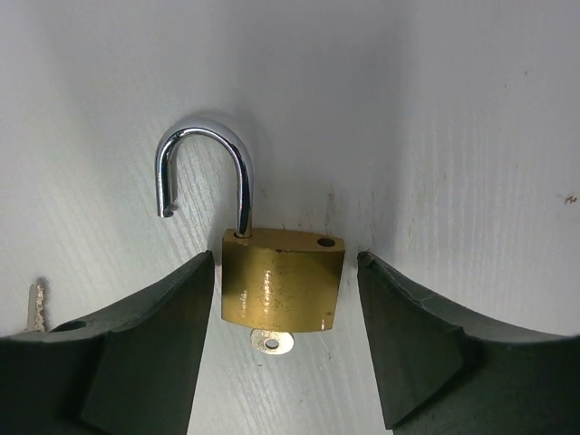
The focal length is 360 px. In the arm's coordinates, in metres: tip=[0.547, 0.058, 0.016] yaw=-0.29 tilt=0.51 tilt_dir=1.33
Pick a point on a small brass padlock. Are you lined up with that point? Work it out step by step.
Small brass padlock: pixel (281, 274)
Going straight down, the gripper lands at: (285, 258)
Offset right in the image ≈ -0.001 m
Offset up in the image ≈ 0.001 m
Image right, in the arm's axes = (cos(yaw), sin(yaw)) = (cos(-0.29), sin(-0.29)) = (0.958, -0.286)
Image up, in the arm's axes = (-sin(yaw), cos(yaw)) = (0.286, 0.958)
Move = offset right × image right + offset up × image up = -0.001 × (0.958, -0.286) + 0.001 × (0.286, 0.958) = (-0.001, 0.001) m
Goal = tip + move = (0.547, 0.058) + (-0.001, 0.001) = (0.546, 0.059) m
Distance to move = √((-0.001)² + 0.001²) = 0.001 m
Lined up (within 0.02 m)? 0.001 < 0.02, so yes
